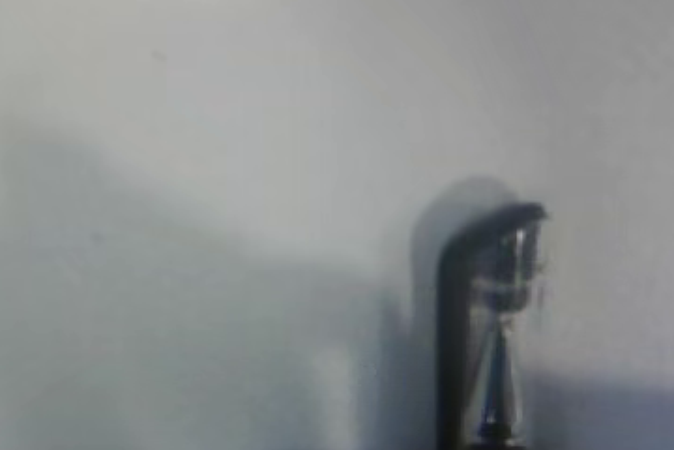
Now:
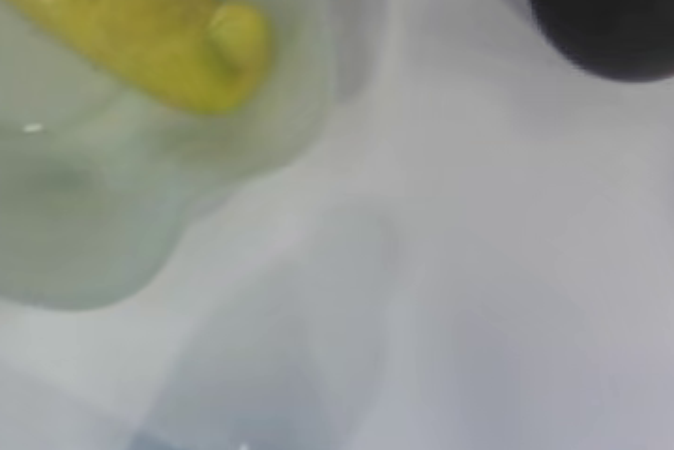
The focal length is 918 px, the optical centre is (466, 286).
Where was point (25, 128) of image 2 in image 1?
out of view
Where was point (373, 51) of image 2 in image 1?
out of view
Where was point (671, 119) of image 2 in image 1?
out of view
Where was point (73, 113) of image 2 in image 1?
out of view
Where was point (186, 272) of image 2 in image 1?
out of view
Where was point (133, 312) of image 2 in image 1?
out of view
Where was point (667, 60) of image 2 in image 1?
out of view
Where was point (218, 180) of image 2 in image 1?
out of view
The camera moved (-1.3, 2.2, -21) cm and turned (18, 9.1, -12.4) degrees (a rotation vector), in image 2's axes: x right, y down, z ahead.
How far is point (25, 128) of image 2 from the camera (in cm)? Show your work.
Same point in image 1: out of view, so can't triangulate
Depth ≈ 29.4 cm
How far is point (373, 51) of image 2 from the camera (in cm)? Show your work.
Same point in image 1: out of view, so can't triangulate
Depth ≈ 31.6 cm
